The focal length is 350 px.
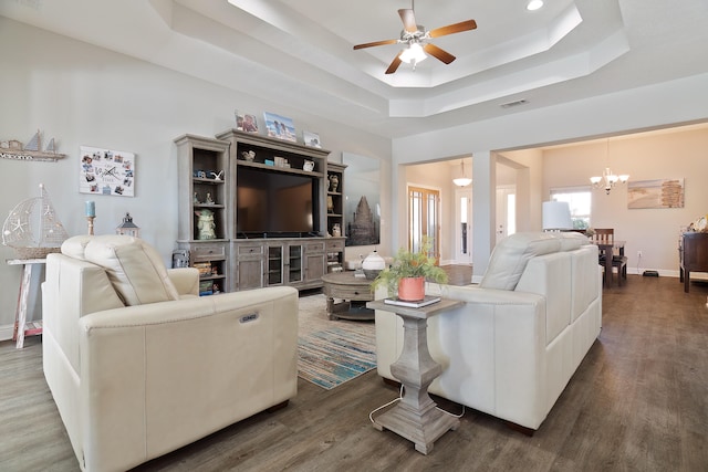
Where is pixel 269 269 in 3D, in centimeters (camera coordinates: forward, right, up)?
(474, -114, -45)

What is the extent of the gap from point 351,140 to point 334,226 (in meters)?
1.76

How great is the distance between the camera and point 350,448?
5.36 feet

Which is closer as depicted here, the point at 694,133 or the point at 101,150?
the point at 101,150

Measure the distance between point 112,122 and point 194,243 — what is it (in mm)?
1554

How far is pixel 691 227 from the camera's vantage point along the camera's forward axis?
18.9 feet

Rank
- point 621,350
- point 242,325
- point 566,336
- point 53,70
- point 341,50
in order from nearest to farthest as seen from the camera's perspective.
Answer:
point 242,325 < point 566,336 < point 621,350 < point 53,70 < point 341,50

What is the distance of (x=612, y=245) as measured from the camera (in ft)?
19.8

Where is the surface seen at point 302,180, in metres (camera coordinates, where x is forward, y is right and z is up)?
(5.42, -0.80, 0.85)

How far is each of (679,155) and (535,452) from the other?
858cm

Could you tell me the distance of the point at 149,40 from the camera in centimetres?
364

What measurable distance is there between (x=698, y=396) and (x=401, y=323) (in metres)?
1.86

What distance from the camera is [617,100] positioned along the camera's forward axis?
16.5 feet

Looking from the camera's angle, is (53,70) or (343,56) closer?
(53,70)

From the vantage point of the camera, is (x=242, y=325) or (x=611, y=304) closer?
(x=242, y=325)

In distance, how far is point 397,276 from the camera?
1.73 metres

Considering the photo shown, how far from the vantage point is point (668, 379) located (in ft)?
7.75

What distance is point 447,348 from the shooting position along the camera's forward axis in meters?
1.94

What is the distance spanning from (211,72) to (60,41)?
1.45 metres

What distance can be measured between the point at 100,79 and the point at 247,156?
1.71m

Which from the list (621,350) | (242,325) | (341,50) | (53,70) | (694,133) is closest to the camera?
(242,325)

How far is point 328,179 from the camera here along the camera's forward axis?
5805 millimetres

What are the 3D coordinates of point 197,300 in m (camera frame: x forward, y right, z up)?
(1.61, -0.72, -0.29)
